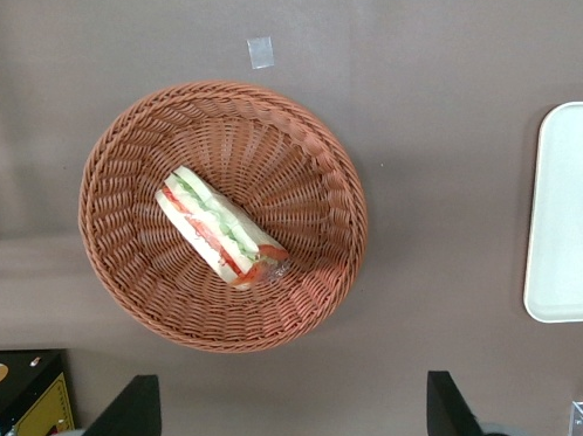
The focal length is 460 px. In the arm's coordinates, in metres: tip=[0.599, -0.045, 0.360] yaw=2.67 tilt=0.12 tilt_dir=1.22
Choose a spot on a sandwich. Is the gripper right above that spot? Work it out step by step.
Sandwich: pixel (221, 228)
Where the gripper would land: (306, 170)
Offset right in the picture ~ -0.078 m
Offset up in the picture ~ -0.036 m
Picture right, in the arm's axes = (cos(yaw), sin(yaw)) = (cos(2.67), sin(2.67)) = (-0.891, 0.454)
Picture up, in the arm's axes = (-sin(yaw), cos(yaw)) = (-0.454, -0.891)
Move = offset right * picture right + offset up * picture up = -0.078 * (-0.891, 0.454) + (-0.036) * (-0.454, -0.891) = (0.086, -0.003) m
Target = tip + move = (0.599, -0.045) + (0.086, -0.003) = (0.685, -0.048) m
Distance to move = sqrt(0.086**2 + (-0.003)**2) = 0.086 m
Lined up (within 0.02 m)? 0.086 >= 0.02, so no
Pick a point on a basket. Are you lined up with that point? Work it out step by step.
Basket: pixel (180, 330)
Where the gripper would land: (306, 170)
Offset right in the picture ~ -0.142 m
Offset up in the picture ~ -0.170 m
Picture right, in the arm's axes = (cos(yaw), sin(yaw)) = (cos(2.67), sin(2.67)) = (-0.891, 0.454)
Picture up, in the arm's axes = (-sin(yaw), cos(yaw)) = (-0.454, -0.891)
Move = offset right * picture right + offset up * picture up = -0.142 * (-0.891, 0.454) + (-0.170) * (-0.454, -0.891) = (0.204, 0.087) m
Target = tip + move = (0.599, -0.045) + (0.204, 0.087) = (0.803, 0.042) m
Distance to move = sqrt(0.204**2 + 0.087**2) = 0.222 m
Lined up (within 0.02 m)? 0.222 >= 0.02, so no
